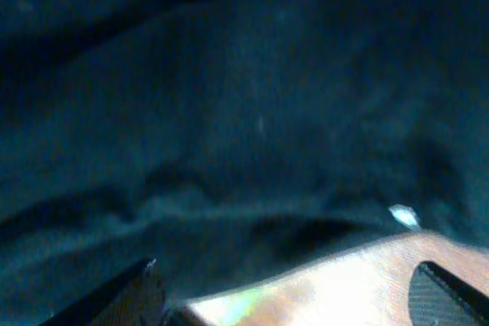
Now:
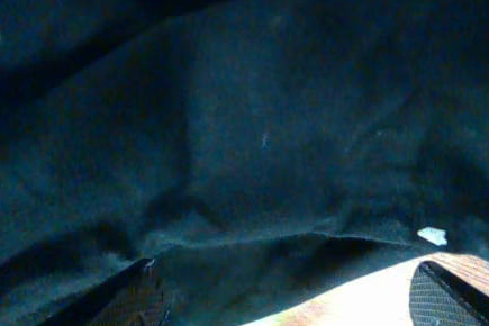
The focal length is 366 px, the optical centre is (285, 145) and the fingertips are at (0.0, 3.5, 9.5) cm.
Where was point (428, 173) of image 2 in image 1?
[404, 161]
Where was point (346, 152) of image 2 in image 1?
[334, 138]
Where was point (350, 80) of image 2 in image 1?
[342, 74]
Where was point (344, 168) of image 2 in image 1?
[331, 153]
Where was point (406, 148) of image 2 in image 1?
[386, 138]
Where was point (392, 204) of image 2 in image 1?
[372, 187]
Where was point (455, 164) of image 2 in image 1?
[428, 154]
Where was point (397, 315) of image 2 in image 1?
[367, 296]
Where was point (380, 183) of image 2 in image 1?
[362, 168]
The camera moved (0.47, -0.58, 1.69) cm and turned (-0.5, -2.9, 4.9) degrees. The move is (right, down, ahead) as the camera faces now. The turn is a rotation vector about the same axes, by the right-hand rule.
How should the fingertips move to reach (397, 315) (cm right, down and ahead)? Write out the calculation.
In image 1: (367, 296)
Lens distortion: small
With the camera's turn undone = (367, 296) rotated by (0.5, 2.9, -4.9) degrees = (399, 286)
Parallax in y = 286 − 315 = -29 px
Pixels from centre = 286 − 145 = 141 px
Depth = (focal length × move down − pixels from centre × move ahead) / parallax = (366 × (-0.58) − 141 × 1.69) / (-29) = (-212.28 − 238.29) / (-29) = -450.57 / (-29) = 15.5 cm
Right of the camera = (x − centre x) × depth / focal length = (397 − 285) × 15.5 / 366 = 4.7 cm
Down from the camera = (y − centre y) × depth / focal length = (315 − 145) × 15.5 / 366 = 7.2 cm
From the fingertips = (right, down, depth) − fingertips = (4.7, 7.2, 15.5) − (0.0, 3.5, 9.5) = (4.7, 3.7, 6.0) cm
Between the fingers? no
